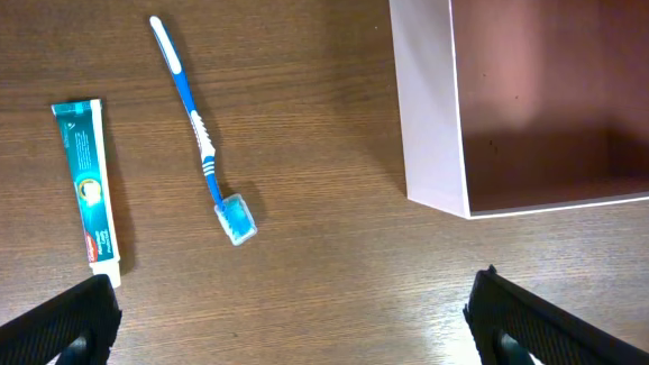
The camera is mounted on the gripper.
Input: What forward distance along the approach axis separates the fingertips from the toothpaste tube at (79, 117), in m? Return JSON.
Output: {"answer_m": 0.193}
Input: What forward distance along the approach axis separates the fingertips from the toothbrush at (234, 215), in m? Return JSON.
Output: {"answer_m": 0.172}
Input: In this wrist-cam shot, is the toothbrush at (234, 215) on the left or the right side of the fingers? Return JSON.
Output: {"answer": "left"}
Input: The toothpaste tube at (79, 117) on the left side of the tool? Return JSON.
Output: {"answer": true}
